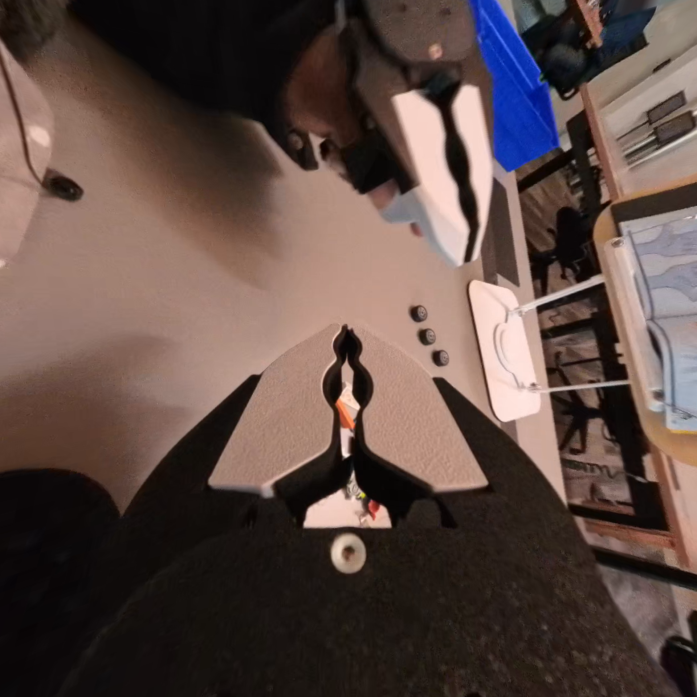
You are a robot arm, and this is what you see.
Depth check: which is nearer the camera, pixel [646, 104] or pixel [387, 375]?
Pixel [387, 375].
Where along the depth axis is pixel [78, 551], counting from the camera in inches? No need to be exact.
6 inches.
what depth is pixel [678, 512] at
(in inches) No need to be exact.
44 inches.
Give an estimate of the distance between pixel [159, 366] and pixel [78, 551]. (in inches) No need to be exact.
4 inches.
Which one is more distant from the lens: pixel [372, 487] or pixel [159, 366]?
Pixel [159, 366].
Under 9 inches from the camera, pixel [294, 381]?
Yep.
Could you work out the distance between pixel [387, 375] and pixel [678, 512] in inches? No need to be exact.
68 inches.
